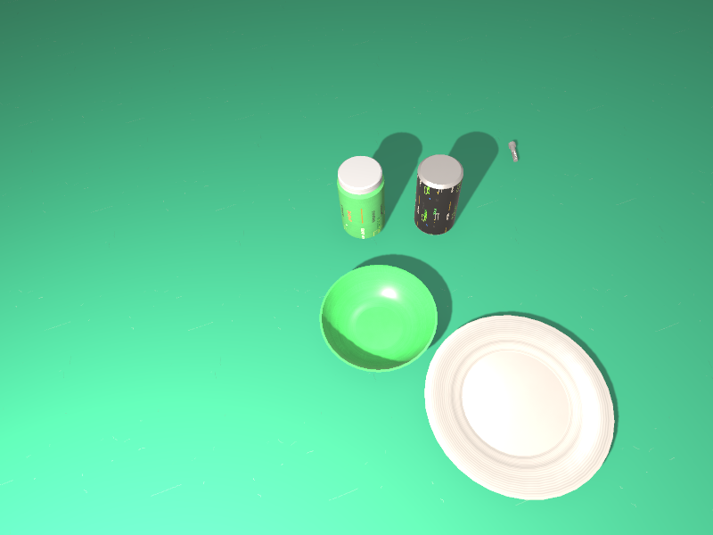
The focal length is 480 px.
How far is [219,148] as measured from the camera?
91.0 centimetres

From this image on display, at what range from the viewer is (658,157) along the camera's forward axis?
0.84 metres

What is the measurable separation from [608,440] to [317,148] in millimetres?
653

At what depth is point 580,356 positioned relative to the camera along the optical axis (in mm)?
648

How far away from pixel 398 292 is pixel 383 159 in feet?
0.93

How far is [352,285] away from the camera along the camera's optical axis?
27.95 inches

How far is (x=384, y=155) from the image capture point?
876 millimetres

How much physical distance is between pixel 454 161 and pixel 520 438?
385 mm

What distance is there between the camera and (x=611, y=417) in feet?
1.98

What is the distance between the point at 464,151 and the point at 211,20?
700mm

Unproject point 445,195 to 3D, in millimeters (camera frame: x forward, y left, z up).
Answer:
(691, -127, 103)

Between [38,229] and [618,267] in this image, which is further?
[38,229]

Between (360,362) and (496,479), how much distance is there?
21.9cm

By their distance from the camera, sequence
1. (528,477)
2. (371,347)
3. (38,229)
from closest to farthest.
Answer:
(528,477)
(371,347)
(38,229)

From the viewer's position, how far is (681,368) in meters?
0.65

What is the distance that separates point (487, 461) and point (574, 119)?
64.6 cm

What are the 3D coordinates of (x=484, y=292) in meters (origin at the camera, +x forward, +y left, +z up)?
(0.722, -0.192, -0.037)

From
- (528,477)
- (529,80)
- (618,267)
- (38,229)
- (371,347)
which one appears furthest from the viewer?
(529,80)

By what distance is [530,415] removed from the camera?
622mm

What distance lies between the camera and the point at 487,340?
67.2 cm

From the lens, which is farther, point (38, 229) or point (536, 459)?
point (38, 229)

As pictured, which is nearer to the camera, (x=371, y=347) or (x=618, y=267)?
(x=371, y=347)

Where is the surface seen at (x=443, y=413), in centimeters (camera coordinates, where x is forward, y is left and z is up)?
(62.2, -11.2, -18.9)
